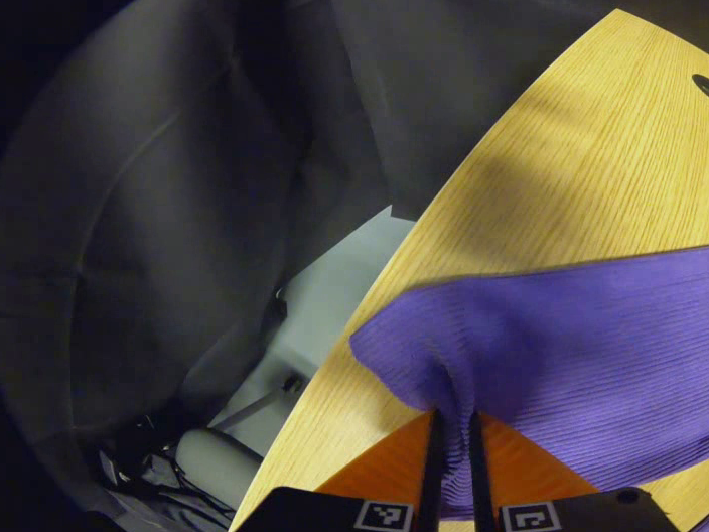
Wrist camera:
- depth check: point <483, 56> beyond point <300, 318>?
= no
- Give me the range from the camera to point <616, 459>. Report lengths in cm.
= 8.8
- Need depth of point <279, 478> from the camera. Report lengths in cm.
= 14.6
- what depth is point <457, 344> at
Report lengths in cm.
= 13.3
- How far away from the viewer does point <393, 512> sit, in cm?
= 5.9
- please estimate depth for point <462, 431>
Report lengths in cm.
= 11.8
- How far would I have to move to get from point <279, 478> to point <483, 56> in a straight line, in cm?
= 62.6
